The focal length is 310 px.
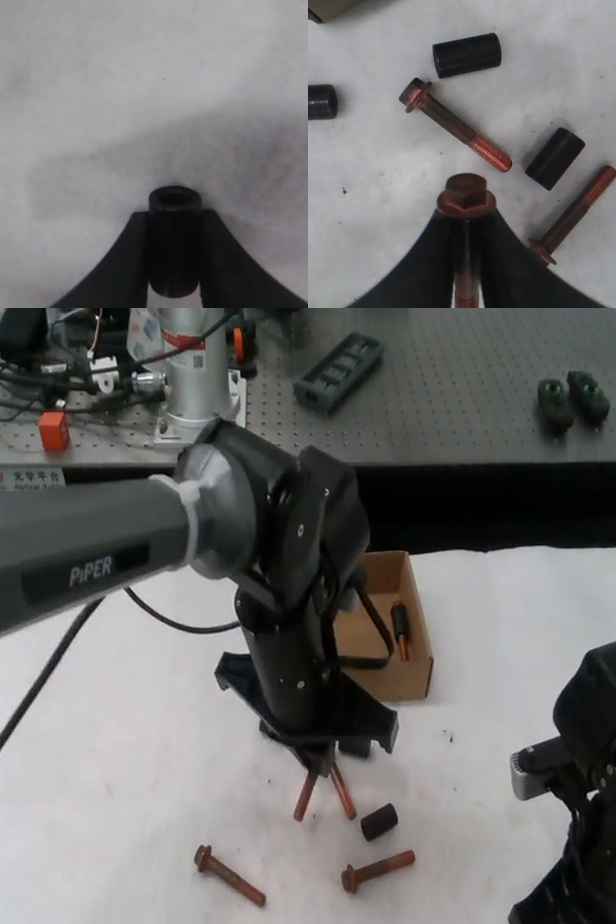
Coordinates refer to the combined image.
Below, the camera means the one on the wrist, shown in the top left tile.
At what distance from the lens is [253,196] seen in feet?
0.368

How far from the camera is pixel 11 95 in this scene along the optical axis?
99 millimetres

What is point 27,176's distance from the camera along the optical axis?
109 mm

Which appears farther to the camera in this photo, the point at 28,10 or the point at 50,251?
the point at 50,251

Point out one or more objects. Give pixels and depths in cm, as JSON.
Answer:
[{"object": "sleeve", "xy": [172, 257], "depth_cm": 10.1}]

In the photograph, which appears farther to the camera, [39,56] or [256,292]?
[39,56]

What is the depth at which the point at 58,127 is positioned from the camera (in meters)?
0.103

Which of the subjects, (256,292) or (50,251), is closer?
(256,292)

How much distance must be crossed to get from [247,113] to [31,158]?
0.238 feet

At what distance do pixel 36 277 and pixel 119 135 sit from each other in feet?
0.212

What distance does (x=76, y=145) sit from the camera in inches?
4.12

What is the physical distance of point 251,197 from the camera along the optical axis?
11.2 centimetres

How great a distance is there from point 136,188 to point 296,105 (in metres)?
0.060

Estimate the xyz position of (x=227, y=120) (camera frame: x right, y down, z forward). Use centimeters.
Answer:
(2.4, -1.1, 10.2)

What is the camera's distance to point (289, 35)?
0.092 m

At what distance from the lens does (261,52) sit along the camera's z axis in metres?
0.094

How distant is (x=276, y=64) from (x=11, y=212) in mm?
101

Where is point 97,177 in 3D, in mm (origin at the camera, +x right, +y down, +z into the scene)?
(-19, 8, 109)
